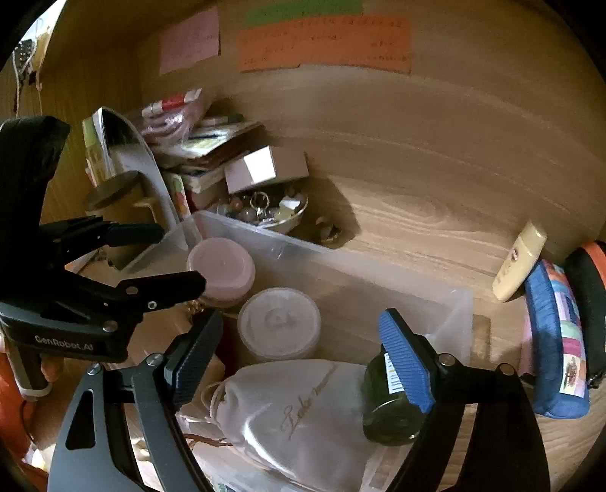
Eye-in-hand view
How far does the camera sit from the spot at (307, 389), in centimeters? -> approximately 11.5 centimeters
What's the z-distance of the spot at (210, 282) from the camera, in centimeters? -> approximately 17.8 centimeters
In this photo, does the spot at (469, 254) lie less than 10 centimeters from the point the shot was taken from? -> no
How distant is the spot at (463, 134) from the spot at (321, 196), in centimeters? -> approximately 19.0 centimeters
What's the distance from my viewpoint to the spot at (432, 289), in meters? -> approximately 0.142 meters
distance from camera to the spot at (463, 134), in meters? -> approximately 0.169 meters
